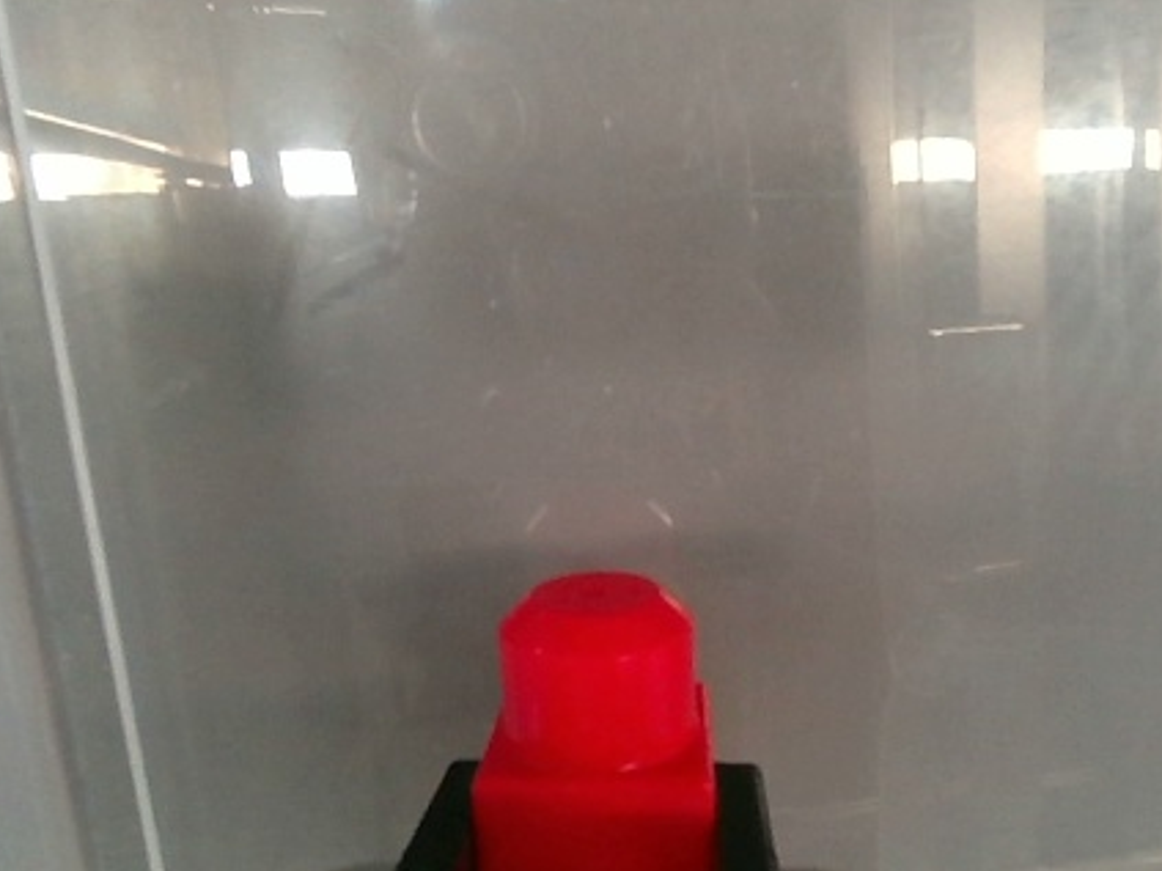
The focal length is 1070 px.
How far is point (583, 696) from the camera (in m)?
0.135
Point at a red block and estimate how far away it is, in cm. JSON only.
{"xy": [594, 795], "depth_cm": 13.3}
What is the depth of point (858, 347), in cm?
16.2
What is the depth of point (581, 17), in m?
0.149
